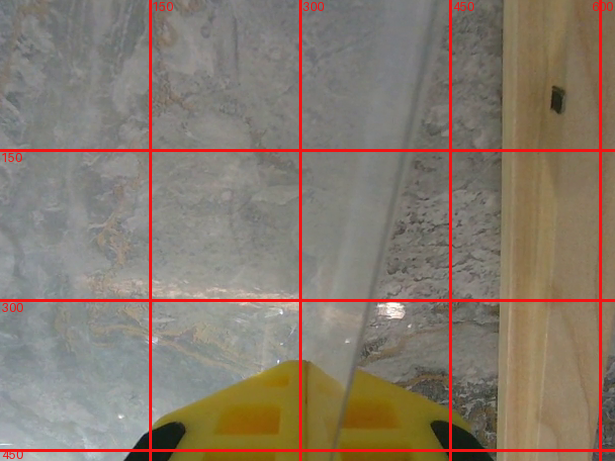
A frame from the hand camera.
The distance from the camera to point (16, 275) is 12.1 centimetres.
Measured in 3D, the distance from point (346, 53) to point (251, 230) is 5.1 centimetres.
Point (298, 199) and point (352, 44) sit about 3.9 centimetres from each other.
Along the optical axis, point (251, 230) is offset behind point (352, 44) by 2.1 centimetres.
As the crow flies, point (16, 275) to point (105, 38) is 8.0 centimetres.
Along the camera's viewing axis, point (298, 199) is 10.3 centimetres out.
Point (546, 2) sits 8.0 centimetres from the camera.
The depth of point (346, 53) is 8.8 centimetres.
